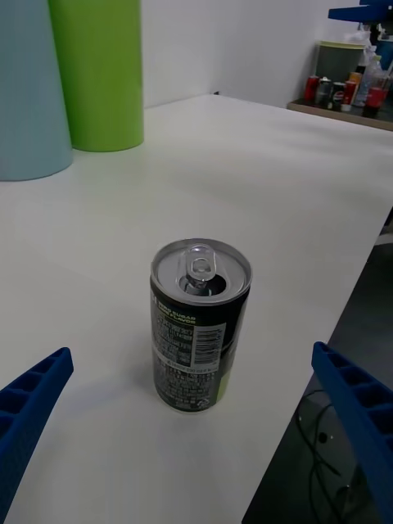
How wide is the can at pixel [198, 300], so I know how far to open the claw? approximately 4.9 cm
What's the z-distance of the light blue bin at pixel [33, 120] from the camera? approximately 42.6 cm
